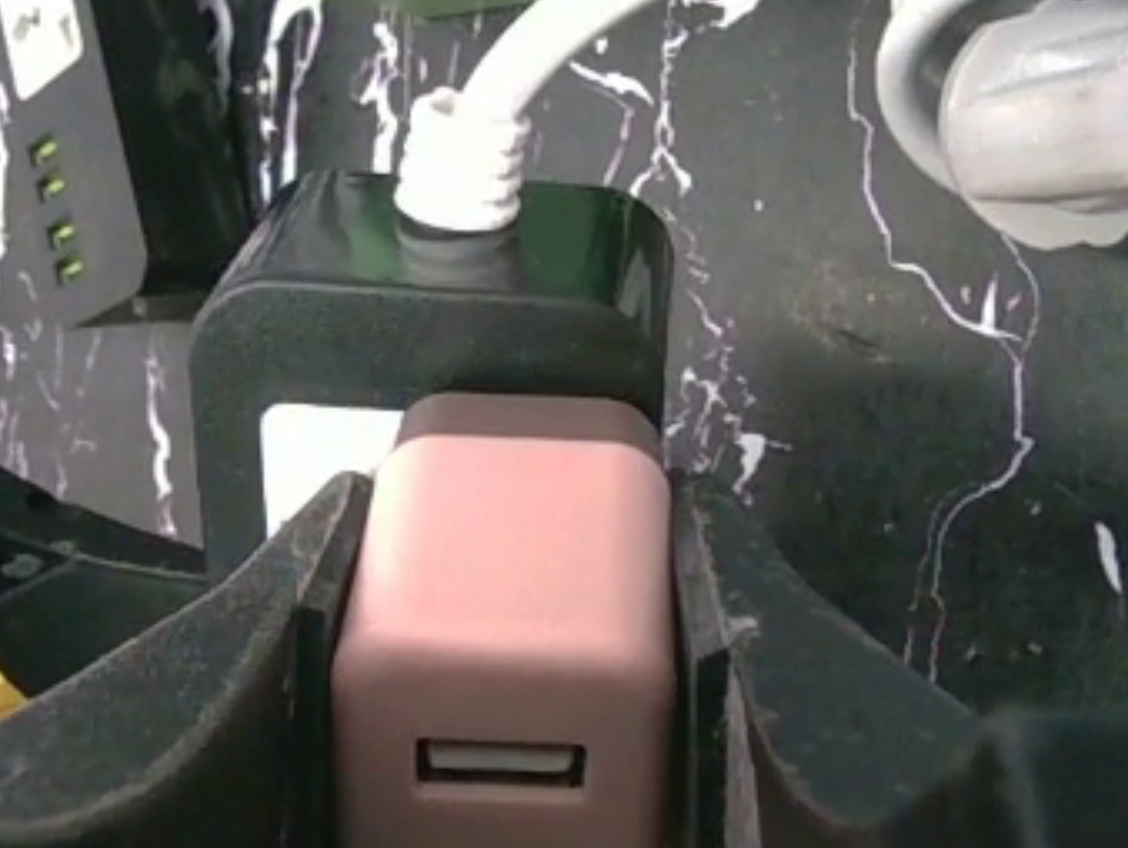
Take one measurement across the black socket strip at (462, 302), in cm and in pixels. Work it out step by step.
Real span ≈ 5.4 cm
Edge pixels: (192, 396), (665, 232)
Apparent span = sqrt((665 - 192)^2 + (396 - 232)^2) = 501 px
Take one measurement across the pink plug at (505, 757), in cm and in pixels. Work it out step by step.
Real span ≈ 2.5 cm
Edge pixels: (335, 757), (665, 757)
Apparent span = 665 - 335 = 330 px
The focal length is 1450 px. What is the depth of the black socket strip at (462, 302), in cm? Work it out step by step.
Depth = focal length * real span / apparent span = 1450 * 5.4 / 501 = 15.6 cm
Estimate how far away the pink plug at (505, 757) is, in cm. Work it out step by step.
Depth = focal length * real span / apparent span = 1450 * 2.5 / 330 = 11.0 cm
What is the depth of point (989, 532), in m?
0.23
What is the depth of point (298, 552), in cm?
11.6
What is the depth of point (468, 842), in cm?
11.1
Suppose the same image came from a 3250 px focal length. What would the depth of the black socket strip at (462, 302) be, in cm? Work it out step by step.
Depth = focal length * real span / apparent span = 3250 * 5.4 / 501 = 35.0 cm
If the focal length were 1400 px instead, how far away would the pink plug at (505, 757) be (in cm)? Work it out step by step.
Depth = focal length * real span / apparent span = 1400 * 2.5 / 330 = 10.6 cm
